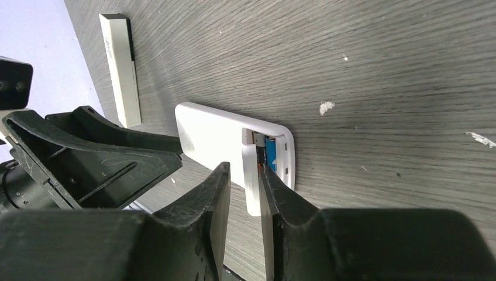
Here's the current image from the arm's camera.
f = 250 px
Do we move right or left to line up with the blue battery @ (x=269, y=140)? The blue battery @ (x=269, y=140)? right.
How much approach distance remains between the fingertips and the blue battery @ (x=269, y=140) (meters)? Still 0.019 m.
